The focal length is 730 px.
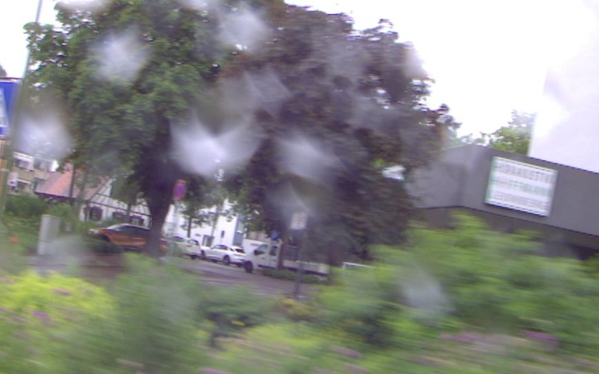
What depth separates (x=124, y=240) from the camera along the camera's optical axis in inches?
1431

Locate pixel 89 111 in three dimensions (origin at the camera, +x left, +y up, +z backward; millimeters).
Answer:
(7899, 2723, -27147)

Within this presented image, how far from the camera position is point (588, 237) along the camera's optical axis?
2028 cm

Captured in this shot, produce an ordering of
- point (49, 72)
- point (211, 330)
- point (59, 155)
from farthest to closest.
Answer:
1. point (59, 155)
2. point (49, 72)
3. point (211, 330)

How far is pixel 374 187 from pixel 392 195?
1.09 m

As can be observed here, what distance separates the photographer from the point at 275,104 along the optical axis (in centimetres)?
1423

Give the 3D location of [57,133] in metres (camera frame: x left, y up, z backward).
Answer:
(10.31, 2.20, -30.65)

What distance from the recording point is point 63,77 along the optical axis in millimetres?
31304

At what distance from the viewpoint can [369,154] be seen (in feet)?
47.4

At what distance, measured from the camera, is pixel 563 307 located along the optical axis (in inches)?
200

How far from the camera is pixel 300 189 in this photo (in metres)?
14.0

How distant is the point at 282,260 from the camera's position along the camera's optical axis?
4718 centimetres

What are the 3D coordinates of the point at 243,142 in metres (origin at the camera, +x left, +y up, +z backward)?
(1.04, 0.77, -13.42)

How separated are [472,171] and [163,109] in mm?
14354

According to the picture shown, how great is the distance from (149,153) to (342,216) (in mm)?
21432

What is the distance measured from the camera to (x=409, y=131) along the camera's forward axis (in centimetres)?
1365

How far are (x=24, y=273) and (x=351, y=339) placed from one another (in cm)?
539

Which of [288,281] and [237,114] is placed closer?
[237,114]

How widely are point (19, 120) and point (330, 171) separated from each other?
543 centimetres

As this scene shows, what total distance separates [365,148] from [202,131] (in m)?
15.8

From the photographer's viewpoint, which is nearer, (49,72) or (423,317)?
(423,317)

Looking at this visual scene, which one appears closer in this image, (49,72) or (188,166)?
(49,72)

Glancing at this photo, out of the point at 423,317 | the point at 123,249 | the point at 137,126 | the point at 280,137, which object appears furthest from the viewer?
the point at 123,249
